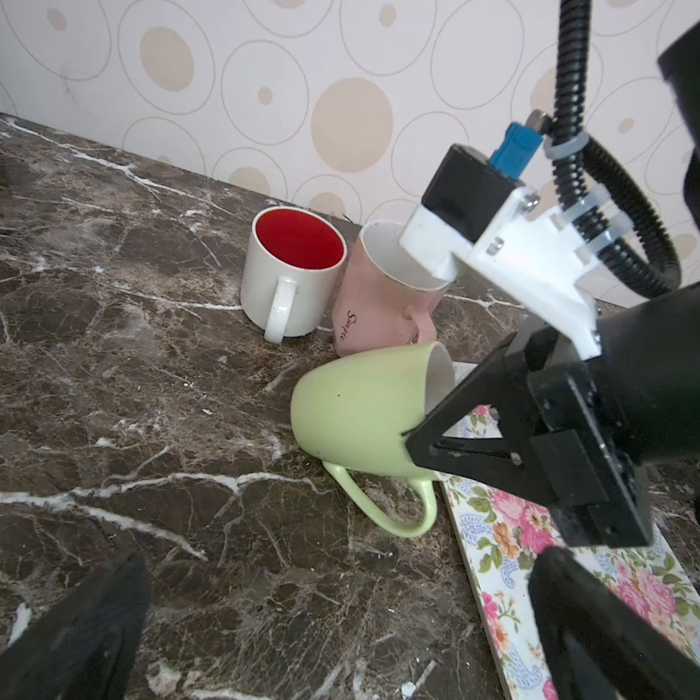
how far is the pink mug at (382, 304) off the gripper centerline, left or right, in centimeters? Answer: 3.4 cm to the right, approximately.
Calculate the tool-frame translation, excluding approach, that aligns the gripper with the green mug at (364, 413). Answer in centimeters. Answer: It's 1.7 cm to the right and 5.3 cm down in the gripper's frame.
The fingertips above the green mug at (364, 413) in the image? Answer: No.
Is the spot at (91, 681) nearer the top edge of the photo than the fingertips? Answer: No.
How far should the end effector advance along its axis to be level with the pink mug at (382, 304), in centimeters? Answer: It's 21.4 cm.
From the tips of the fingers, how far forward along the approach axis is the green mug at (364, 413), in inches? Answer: Looks like 5.3 in.
